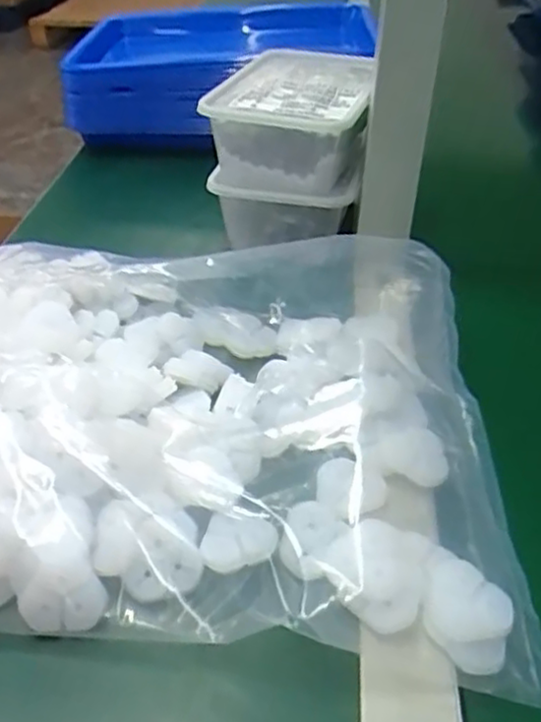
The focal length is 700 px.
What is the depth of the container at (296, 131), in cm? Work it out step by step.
Edges: (197, 106), (368, 106)
Physical span ~ 13.9 cm
Apparent span = 368 - 197 = 171 px
Distance = focal length * physical span / apparent span = 700 * 13.9 / 171 = 56.9 cm
